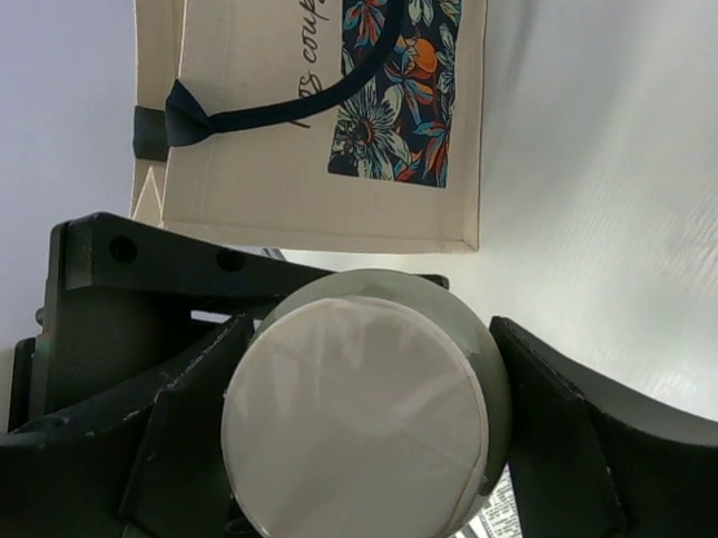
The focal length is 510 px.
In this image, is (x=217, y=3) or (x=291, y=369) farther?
(x=217, y=3)

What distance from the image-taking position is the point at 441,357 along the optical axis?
0.289ft

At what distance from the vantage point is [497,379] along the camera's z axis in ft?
0.363

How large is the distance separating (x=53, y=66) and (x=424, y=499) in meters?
0.715

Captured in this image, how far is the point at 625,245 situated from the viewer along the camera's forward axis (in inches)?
12.53

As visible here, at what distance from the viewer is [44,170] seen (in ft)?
2.208

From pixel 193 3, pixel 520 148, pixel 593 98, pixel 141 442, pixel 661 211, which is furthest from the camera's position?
pixel 520 148

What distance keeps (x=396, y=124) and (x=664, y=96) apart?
0.176 meters

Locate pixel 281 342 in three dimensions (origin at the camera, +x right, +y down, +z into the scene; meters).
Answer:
(-0.014, 0.013, 0.093)

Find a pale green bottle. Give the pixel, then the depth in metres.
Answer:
[360, 430], 0.088 metres

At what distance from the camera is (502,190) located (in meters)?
0.410

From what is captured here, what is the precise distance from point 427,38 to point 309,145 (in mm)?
147

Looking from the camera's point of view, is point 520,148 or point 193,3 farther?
point 520,148

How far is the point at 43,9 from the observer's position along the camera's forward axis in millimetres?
586

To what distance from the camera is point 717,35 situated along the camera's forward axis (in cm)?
26.8

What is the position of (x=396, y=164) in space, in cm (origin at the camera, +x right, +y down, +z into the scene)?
(2.9, -7.9, 38.4)

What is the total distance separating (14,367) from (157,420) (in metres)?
0.089

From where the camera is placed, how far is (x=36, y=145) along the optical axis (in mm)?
655
